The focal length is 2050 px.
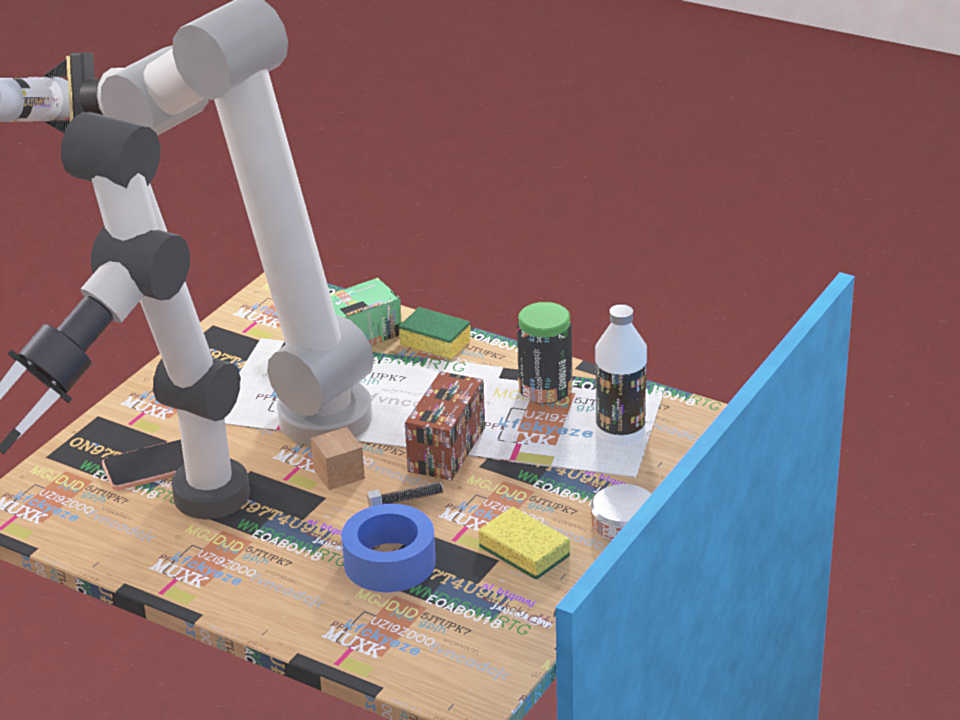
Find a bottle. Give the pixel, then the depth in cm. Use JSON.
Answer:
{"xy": [33, 99], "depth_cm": 281.2}

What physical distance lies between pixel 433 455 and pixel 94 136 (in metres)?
0.666

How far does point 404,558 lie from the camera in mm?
2501

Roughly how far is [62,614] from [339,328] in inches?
48.68

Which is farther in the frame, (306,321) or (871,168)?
(871,168)

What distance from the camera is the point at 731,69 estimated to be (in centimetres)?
549.4

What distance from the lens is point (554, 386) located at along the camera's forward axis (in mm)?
2821

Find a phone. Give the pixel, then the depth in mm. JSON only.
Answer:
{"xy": [144, 465], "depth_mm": 2743}

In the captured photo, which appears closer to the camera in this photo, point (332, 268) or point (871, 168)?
point (332, 268)

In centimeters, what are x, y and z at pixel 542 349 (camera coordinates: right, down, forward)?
(8.5, -1.4, 278.4)

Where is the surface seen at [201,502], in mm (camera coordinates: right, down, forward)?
(-358, 183, 2635)

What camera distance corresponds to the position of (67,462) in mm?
2768

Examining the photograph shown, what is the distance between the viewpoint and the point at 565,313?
2800 millimetres

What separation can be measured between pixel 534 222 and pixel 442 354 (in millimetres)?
1942

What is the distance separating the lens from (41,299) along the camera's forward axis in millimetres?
4637

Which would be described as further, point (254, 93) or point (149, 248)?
point (254, 93)

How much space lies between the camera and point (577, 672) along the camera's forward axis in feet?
7.090

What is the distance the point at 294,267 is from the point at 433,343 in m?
0.337

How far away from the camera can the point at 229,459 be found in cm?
266.1
